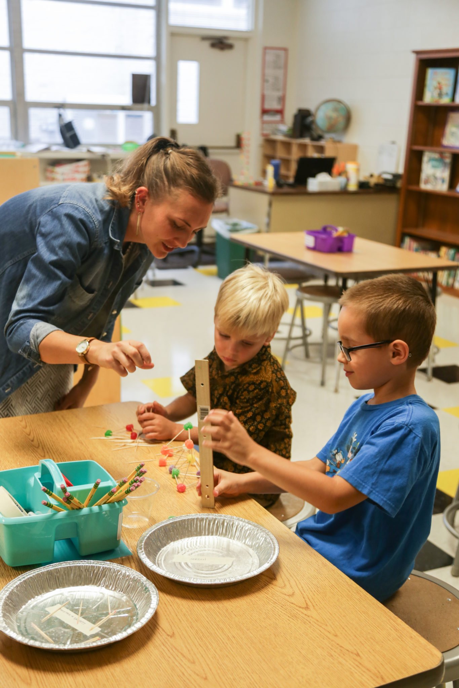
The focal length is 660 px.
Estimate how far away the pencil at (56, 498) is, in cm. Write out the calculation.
Opposite edges: (41, 486), (71, 509)
Actual span across the view: about 5.9 cm
Span in the image = sqrt((71 - 41)^2 + (509 - 486)^2) = 38 px
Depth = focal length * actual span / span in the image = 660 * 5.9 / 38 = 102.5 cm
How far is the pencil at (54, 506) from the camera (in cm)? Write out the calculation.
Opposite edges: (41, 501), (63, 510)
Actual span across the view: about 3.7 cm
Span in the image = sqrt((63 - 41)^2 + (510 - 501)^2) = 24 px
Depth = focal length * actual span / span in the image = 660 * 3.7 / 24 = 101.8 cm
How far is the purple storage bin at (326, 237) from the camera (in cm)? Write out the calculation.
Opposite edges: (304, 238), (355, 238)
Actual span across the view: about 32.5 cm
Span in the image = 355 - 304 = 51 px
Depth = focal length * actual span / span in the image = 660 * 32.5 / 51 = 420.6 cm
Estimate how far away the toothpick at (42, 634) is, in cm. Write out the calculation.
Opposite edges: (31, 623), (53, 643)
Actual span across the view: about 4.0 cm
Span in the image = sqrt((53 - 31)^2 + (643 - 623)^2) = 30 px
Depth = focal length * actual span / span in the image = 660 * 4.0 / 30 = 88.0 cm
